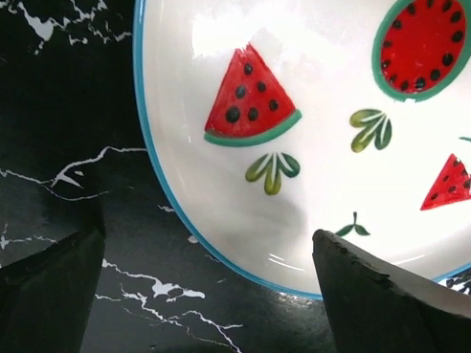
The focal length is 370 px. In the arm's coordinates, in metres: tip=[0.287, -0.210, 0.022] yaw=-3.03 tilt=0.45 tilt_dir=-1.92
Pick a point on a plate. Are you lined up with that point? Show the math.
Plate: pixel (330, 94)
Spot straight below the gripper: (208, 235)
Error right in the picture ≈ 0.045 m
Error up in the picture ≈ 0.055 m
Picture right, in the arm's axes = (cos(yaw), sin(yaw)) = (cos(-3.03), sin(-3.03)) = (-0.994, -0.111)
Picture up, in the arm's axes = (-sin(yaw), cos(yaw)) = (0.111, -0.994)
Move = error right × picture right + error up × picture up = 0.045 × (-0.994, -0.111) + 0.055 × (0.111, -0.994) = (-0.039, -0.060) m
New position = tip + move = (0.287, -0.210) + (-0.039, -0.060) = (0.248, -0.270) m
Distance to move = √((-0.039)² + (-0.060)²) = 0.072 m
Lined up (within 0.02 m)? 0.072 ≥ 0.02, so no
